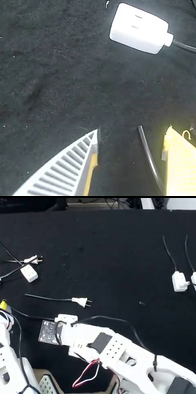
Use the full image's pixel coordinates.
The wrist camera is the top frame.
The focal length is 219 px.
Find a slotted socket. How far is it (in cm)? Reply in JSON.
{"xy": [138, 29], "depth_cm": 19.5}
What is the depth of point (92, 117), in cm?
18.4
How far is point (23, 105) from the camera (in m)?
0.174
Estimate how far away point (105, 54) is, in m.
0.204
